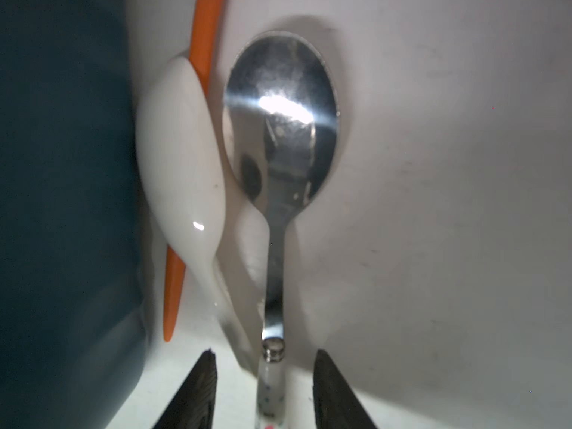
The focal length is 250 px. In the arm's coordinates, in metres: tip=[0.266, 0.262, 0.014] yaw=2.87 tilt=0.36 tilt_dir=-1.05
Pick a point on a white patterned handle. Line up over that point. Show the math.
White patterned handle: pixel (271, 395)
Going straight down, the gripper lands at: (257, 365)
Error right in the picture ≈ 0.006 m
Error up in the picture ≈ -0.008 m
Picture right, in the arm's axes = (cos(yaw), sin(yaw)) = (cos(2.87), sin(2.87)) = (-0.963, 0.268)
Picture up, in the arm's axes = (-sin(yaw), cos(yaw)) = (-0.268, -0.963)
Move = error right × picture right + error up × picture up = 0.006 × (-0.963, 0.268) + (-0.008) × (-0.268, -0.963) = (-0.004, 0.009) m
Target = tip + move = (0.266, 0.262) + (-0.004, 0.009) = (0.262, 0.271) m
Distance to move = √((-0.004)² + 0.009²) = 0.010 m
Lined up before moving (within 0.02 m)? 0.010 < 0.02, so yes
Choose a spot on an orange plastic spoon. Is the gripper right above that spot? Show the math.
Orange plastic spoon: pixel (205, 37)
Going straight down, the gripper lands at: (257, 365)
Error right in the picture ≈ -0.016 m
Error up in the picture ≈ 0.103 m
Picture right, in the arm's axes = (cos(yaw), sin(yaw)) = (cos(2.87), sin(2.87)) = (-0.963, 0.268)
Picture up, in the arm's axes = (-sin(yaw), cos(yaw)) = (-0.268, -0.963)
Move = error right × picture right + error up × picture up = -0.016 × (-0.963, 0.268) + 0.103 × (-0.268, -0.963) = (-0.012, -0.103) m
Target = tip + move = (0.266, 0.262) + (-0.012, -0.103) = (0.254, 0.159) m
Distance to move = √((-0.012)² + (-0.103)²) = 0.104 m
Lined up (within 0.02 m)? 0.104 ≥ 0.02, so no
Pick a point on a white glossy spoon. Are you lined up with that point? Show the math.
White glossy spoon: pixel (181, 165)
Going straight down, the gripper lands at: (257, 365)
Error right in the picture ≈ -0.021 m
Error up in the picture ≈ 0.069 m
Picture right, in the arm's axes = (cos(yaw), sin(yaw)) = (cos(2.87), sin(2.87)) = (-0.963, 0.268)
Picture up, in the arm's axes = (-sin(yaw), cos(yaw)) = (-0.268, -0.963)
Move = error right × picture right + error up × picture up = -0.021 × (-0.963, 0.268) + 0.069 × (-0.268, -0.963) = (0.002, -0.072) m
Target = tip + move = (0.266, 0.262) + (0.002, -0.072) = (0.268, 0.190) m
Distance to move = √(0.002² + (-0.072)²) = 0.072 m
Lined up (within 0.02 m)? 0.072 ≥ 0.02, so no
